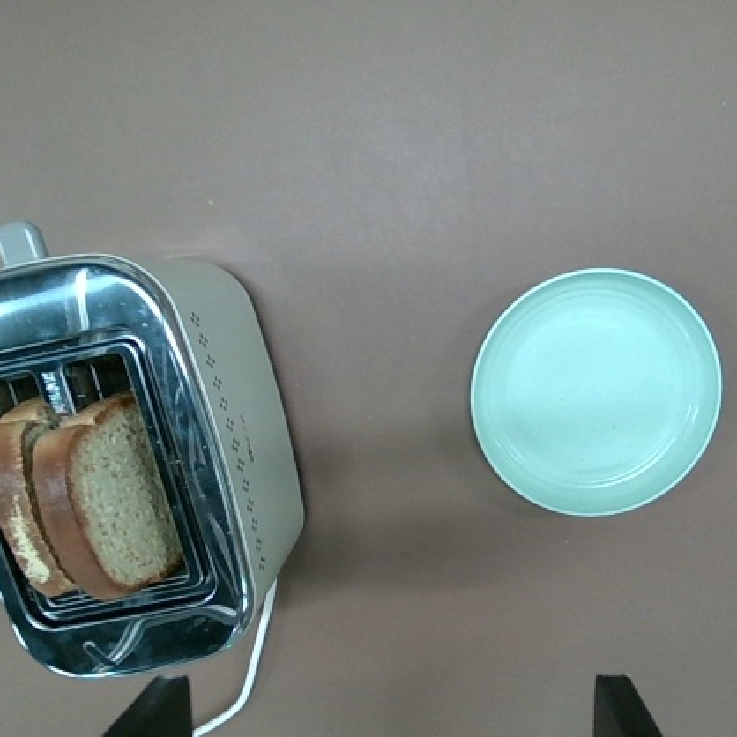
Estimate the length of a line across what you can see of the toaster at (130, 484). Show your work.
Real size: about 24.4 cm
Edges: (61, 258), (185, 660)
Apparent size = sqrt((185 - 61)^2 + (660 - 258)^2) = 421 px
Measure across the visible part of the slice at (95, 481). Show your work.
Real size: about 10.2 cm
Edges: (76, 417), (130, 594)
Apparent size = sqrt((130 - 76)^2 + (594 - 417)^2) = 185 px
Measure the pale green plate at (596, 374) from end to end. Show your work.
Real size: about 19.9 cm
Edges: (471, 393), (720, 393)
Apparent size = 720 - 471 = 249 px
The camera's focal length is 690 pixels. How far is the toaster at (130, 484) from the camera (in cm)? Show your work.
Depth = focal length * real size / apparent size = 690 * 24.4 / 421 = 40.0 cm
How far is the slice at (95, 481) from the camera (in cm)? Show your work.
Depth = focal length * real size / apparent size = 690 * 10.2 / 185 = 38.0 cm
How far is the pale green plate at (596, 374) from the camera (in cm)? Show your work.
Depth = focal length * real size / apparent size = 690 * 19.9 / 249 = 55.1 cm
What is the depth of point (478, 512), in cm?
58.7
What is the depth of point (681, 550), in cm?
59.4
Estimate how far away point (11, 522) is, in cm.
34.4
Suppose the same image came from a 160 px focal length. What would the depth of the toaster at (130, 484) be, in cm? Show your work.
Depth = focal length * real size / apparent size = 160 * 24.4 / 421 = 9.3 cm
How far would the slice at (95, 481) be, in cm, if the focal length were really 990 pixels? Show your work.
Depth = focal length * real size / apparent size = 990 * 10.2 / 185 = 54.6 cm
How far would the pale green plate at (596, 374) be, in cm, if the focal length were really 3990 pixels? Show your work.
Depth = focal length * real size / apparent size = 3990 * 19.9 / 249 = 318.9 cm
